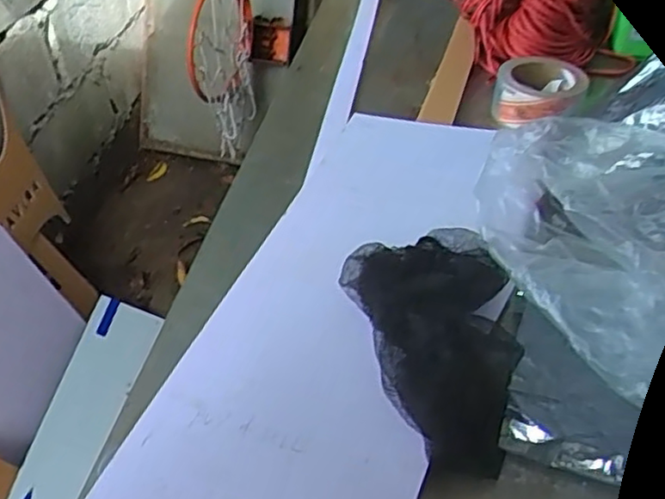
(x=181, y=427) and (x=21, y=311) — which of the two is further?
(x=21, y=311)

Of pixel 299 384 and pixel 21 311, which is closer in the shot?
pixel 299 384

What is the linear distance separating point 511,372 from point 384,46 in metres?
0.83

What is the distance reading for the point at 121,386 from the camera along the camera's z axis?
1.41 metres

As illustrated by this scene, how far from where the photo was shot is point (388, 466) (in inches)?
17.73

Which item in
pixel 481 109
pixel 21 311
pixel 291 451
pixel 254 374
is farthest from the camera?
pixel 21 311

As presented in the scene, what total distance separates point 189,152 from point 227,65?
43.1 centimetres

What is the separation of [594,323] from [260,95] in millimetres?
1721

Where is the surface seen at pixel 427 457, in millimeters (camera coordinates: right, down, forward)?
(64, 140, 459)

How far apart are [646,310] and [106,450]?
16.06 inches

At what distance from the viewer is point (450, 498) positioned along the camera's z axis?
0.45 meters

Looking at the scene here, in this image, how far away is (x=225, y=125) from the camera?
71.66 inches

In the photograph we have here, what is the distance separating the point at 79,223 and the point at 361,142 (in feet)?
3.85

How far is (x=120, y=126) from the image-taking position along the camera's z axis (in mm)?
1970

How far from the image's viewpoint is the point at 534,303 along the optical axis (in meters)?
0.51

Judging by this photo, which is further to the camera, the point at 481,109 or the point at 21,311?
the point at 21,311

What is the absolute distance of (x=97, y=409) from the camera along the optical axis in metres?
1.39

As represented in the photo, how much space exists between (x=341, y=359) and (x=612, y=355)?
7.55 inches

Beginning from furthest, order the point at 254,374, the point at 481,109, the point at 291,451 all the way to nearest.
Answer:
the point at 481,109
the point at 254,374
the point at 291,451

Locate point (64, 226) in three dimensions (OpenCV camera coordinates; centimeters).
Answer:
(-62.9, -5.4, 160.3)

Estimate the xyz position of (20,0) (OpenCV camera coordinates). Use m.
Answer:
(-0.656, -0.523, 1.431)

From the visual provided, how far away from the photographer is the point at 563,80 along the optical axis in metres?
0.80

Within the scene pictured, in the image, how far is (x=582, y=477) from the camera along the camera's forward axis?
452 millimetres
